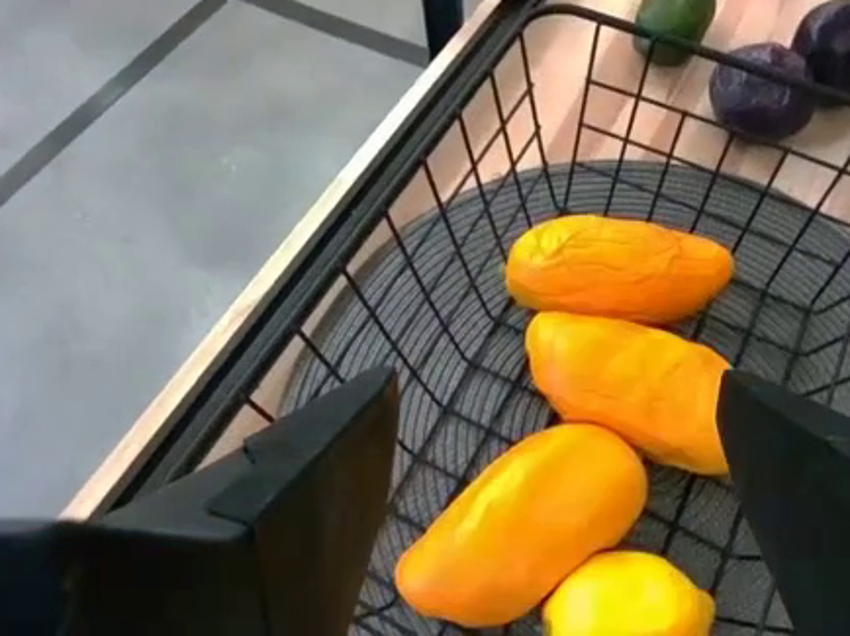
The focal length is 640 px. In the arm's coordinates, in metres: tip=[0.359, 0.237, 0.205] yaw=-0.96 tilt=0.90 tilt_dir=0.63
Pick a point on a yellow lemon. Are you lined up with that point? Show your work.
Yellow lemon: pixel (627, 595)
Where the gripper would land if lowered vertically: (554, 553)
Error right in the image ≈ 0.027 m
Error up in the image ≈ -0.015 m
Image right, in the arm's axes = (cos(yaw), sin(yaw)) = (cos(-0.96), sin(-0.96)) = (0.574, -0.819)
Image up, in the arm's axes = (-sin(yaw), cos(yaw)) = (0.819, 0.574)
Move = error right * image right + error up * image up = 0.027 * (0.574, -0.819) + (-0.015) * (0.819, 0.574) = (0.003, -0.031) m
New position = tip + move = (0.359, 0.237) + (0.003, -0.031) = (0.362, 0.206) m
Length of the move = sqrt(0.003^2 + (-0.031)^2) = 0.031 m
Lined up (within 0.02 m)? 0.031 >= 0.02, so no
